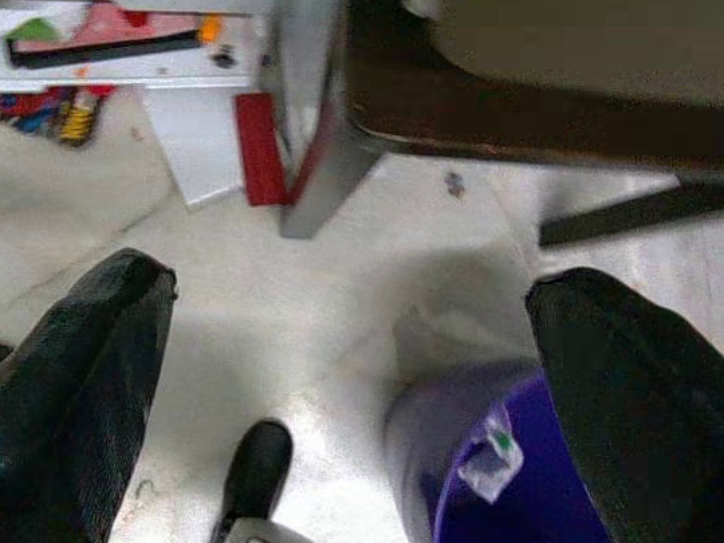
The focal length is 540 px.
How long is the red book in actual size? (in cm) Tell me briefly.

Best guess, 13.9 centimetres.

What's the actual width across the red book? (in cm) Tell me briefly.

About 4.7 centimetres across.

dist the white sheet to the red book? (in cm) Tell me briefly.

Around 8.5 centimetres.

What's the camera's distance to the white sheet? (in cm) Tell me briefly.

67.9 centimetres.

